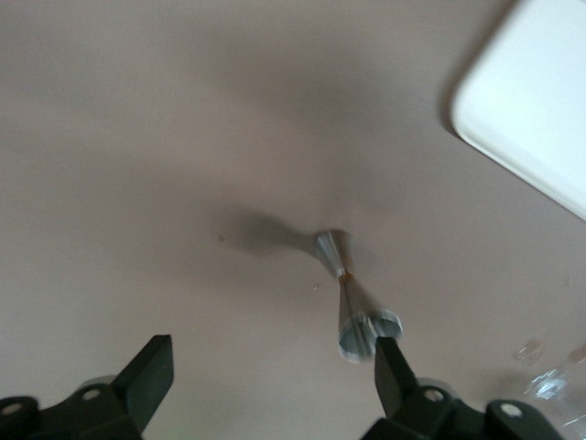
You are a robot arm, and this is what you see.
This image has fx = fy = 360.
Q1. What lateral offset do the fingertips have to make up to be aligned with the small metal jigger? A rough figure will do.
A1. right 61 mm

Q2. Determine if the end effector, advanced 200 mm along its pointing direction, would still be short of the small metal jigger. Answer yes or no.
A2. no

